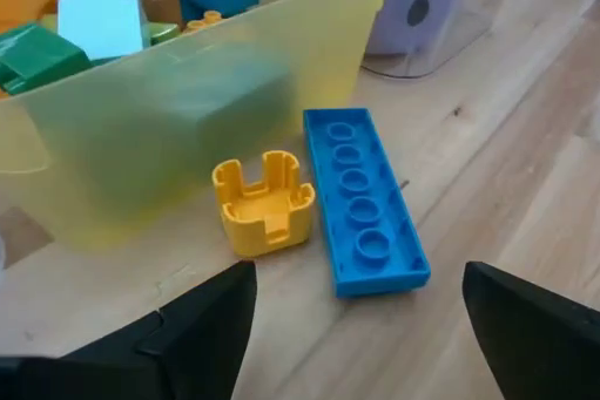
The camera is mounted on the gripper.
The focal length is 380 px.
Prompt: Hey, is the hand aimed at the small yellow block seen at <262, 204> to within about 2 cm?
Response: No

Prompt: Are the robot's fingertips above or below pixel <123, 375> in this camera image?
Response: Above

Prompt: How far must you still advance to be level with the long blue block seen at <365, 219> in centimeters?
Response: 4.1 cm

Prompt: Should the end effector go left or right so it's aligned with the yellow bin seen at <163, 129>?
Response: Left

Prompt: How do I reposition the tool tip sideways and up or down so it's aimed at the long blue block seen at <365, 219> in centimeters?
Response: Right: 0.4 cm, up: 0.3 cm

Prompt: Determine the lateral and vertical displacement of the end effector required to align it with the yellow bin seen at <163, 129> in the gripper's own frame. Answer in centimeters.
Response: Left: 6.5 cm, up: 3.9 cm

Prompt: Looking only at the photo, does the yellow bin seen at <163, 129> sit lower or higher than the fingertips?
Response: Higher

